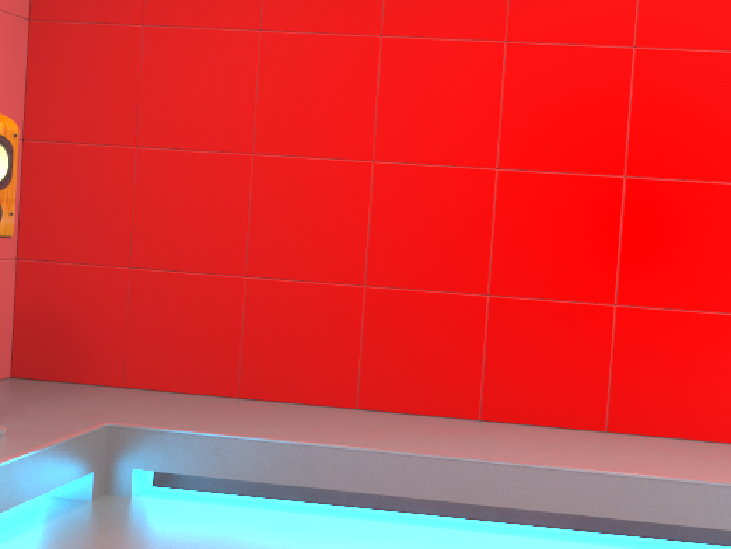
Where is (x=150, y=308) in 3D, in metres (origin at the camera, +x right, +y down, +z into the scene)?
(-0.89, 0.14, 5.20)

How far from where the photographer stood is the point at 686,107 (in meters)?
4.70

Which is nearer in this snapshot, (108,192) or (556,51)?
(556,51)

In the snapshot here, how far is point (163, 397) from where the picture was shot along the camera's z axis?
16.6ft

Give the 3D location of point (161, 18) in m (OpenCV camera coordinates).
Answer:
(-0.83, -1.05, 5.14)

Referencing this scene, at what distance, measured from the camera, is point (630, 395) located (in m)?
4.79

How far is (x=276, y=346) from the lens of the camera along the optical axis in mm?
5088

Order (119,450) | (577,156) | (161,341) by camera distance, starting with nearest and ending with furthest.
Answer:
(119,450) < (577,156) < (161,341)

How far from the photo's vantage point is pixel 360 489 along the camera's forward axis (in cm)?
421

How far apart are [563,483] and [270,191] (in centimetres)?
177

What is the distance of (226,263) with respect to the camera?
16.8ft

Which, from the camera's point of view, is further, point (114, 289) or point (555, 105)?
point (114, 289)

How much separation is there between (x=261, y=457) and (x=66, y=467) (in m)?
0.64

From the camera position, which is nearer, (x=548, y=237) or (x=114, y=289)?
(x=548, y=237)

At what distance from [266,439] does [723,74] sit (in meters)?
2.19

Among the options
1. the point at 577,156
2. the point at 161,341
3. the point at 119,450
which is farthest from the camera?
the point at 161,341

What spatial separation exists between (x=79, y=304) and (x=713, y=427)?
2632 mm

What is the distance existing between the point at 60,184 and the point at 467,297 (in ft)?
5.80

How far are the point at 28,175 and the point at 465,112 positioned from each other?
1859 millimetres

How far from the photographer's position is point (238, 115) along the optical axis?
5086 mm

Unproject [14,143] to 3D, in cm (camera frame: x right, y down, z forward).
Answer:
(-112, -42, 404)

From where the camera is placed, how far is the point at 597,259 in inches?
189

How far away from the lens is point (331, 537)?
400cm
